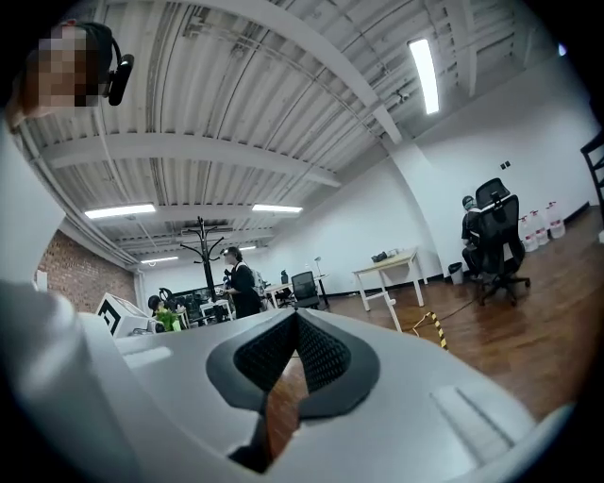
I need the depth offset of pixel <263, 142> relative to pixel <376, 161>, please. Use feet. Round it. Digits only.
-2
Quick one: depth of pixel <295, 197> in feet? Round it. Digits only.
13
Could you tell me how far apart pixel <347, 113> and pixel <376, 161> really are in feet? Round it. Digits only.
4
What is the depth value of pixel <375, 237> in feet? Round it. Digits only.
10
